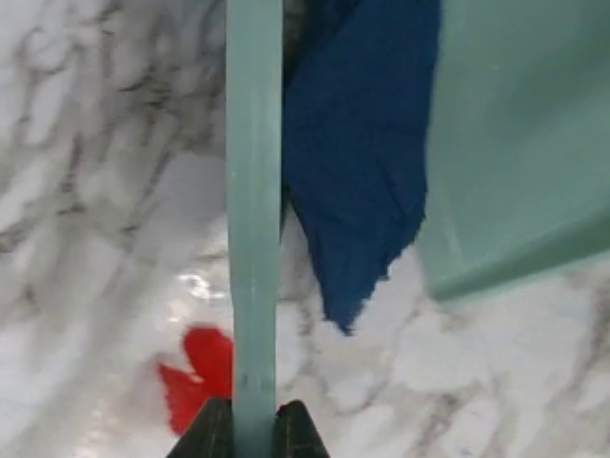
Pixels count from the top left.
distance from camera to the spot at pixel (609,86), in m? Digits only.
0.303
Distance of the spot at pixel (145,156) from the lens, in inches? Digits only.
10.2
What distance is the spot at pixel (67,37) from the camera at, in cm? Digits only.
24.2
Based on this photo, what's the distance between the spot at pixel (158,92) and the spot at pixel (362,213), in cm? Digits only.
7.9
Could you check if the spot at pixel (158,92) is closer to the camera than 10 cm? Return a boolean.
false
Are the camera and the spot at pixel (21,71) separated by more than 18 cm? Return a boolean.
true
